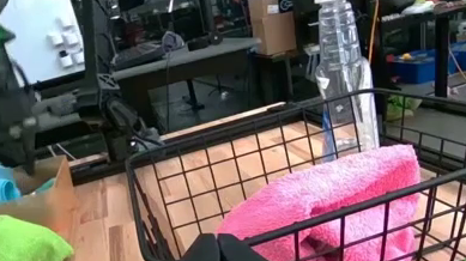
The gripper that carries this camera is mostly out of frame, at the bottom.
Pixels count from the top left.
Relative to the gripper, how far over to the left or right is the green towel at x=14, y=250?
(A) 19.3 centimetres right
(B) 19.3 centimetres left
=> B
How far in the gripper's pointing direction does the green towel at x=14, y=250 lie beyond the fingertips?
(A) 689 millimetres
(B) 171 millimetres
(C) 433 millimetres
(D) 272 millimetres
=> D
